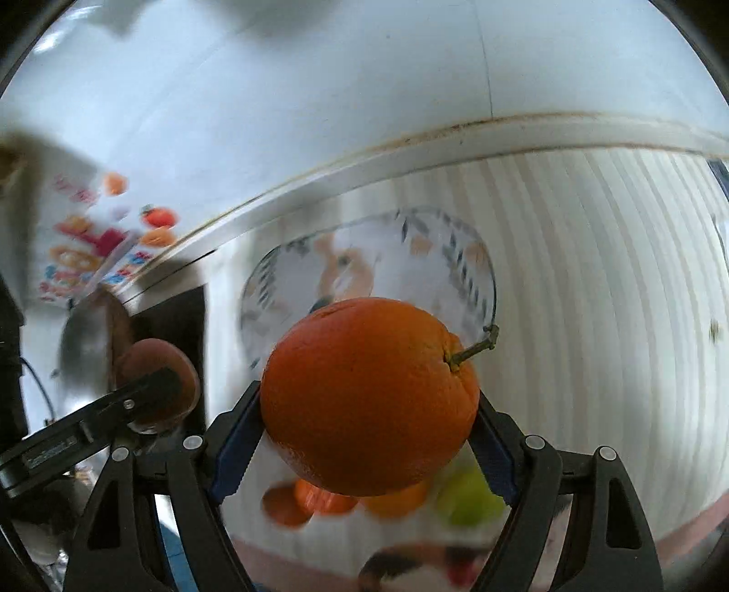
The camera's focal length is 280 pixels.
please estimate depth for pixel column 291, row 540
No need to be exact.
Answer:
About 0.25 meters.
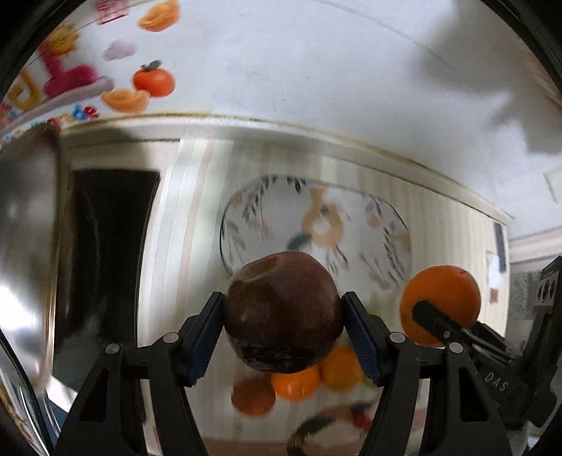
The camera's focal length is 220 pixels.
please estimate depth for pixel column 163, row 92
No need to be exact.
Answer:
About 0.20 meters.
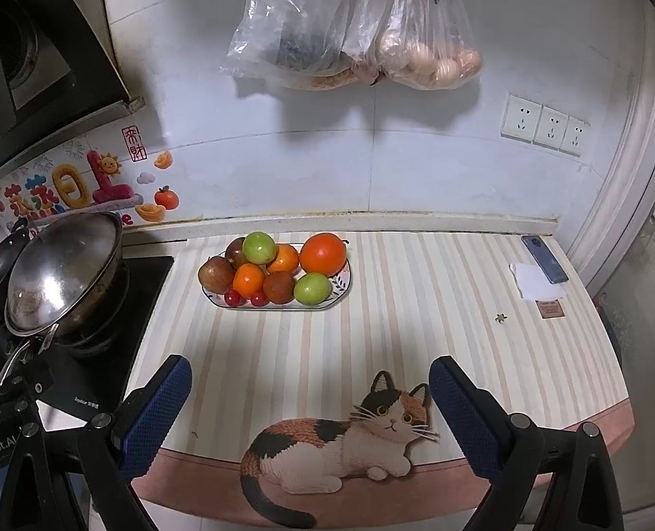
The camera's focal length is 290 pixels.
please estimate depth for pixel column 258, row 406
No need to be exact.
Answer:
About 0.38 meters.
